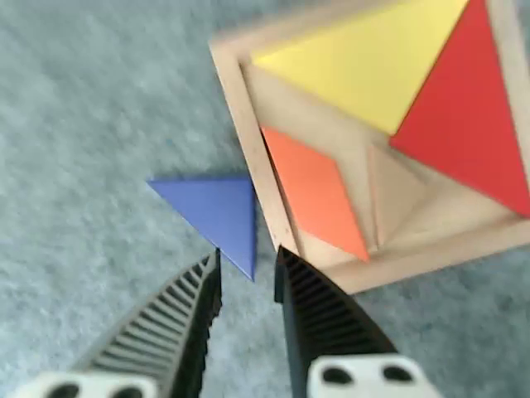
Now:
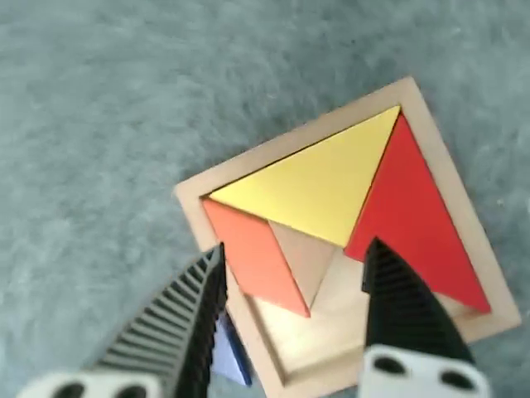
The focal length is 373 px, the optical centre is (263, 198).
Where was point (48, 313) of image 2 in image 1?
[29, 181]
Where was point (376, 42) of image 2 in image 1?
out of view
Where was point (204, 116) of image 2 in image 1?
out of view
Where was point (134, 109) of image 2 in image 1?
out of view
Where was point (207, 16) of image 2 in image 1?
out of view
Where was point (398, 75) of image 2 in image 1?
out of view
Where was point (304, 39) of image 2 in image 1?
out of view
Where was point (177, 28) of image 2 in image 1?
out of view
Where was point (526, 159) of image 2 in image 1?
out of view
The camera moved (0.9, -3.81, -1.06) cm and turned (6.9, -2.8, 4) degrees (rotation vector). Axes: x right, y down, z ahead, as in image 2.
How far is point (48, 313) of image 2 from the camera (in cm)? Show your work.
Match in image 1: (29, 181)
Lens distortion: small
Without the rotation = (29, 181) rotated by (-6.9, 2.8, -4) degrees = (54, 241)
Parallax in y = 241 - 313 = -72 px
Pixels from centre = 241 - 198 = 43 px
Depth = (focal length × move down - pixels from centre × move ahead) / parallax = (373 × (-3.81) - 43 × (-1.06)) / (-72) = (-1421.13 - (-45.58)) / (-72) = -1375.55 / (-72) = 19.1 cm
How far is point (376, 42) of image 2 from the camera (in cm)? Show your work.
Match in image 1: out of view, so can't triangulate
Depth by eye ≈ 16.6 cm
